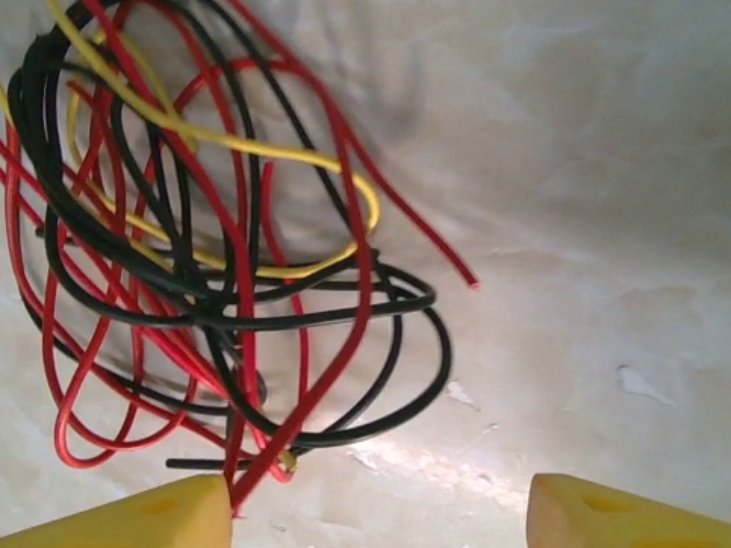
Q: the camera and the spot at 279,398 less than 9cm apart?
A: no
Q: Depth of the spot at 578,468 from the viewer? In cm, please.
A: 17.9
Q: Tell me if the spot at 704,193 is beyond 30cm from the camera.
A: no
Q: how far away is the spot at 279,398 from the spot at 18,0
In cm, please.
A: 17.6
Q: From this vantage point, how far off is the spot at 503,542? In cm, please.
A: 18.9
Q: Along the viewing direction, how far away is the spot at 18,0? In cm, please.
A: 22.2
